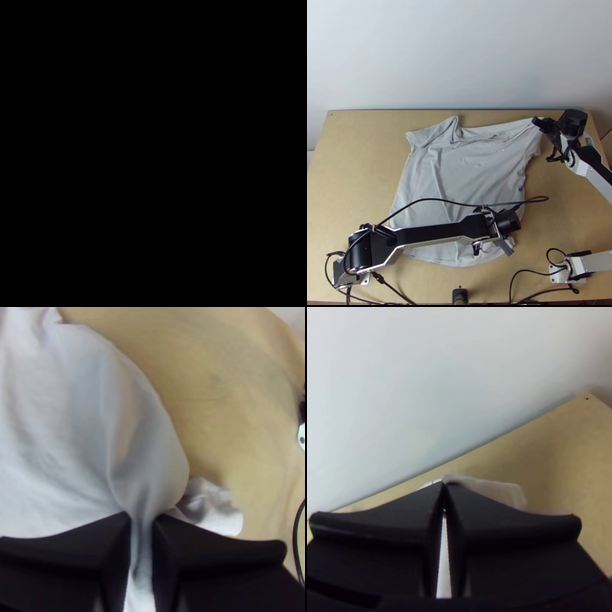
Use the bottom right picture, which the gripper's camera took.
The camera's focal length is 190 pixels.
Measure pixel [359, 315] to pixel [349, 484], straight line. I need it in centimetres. about 36.3 cm
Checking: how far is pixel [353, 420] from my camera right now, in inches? about 12.2 in
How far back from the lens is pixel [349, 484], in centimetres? about 40.7 cm
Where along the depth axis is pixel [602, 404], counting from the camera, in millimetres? about 310 mm
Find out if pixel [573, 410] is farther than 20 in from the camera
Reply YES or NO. NO
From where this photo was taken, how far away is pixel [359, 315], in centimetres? about 19.8 cm
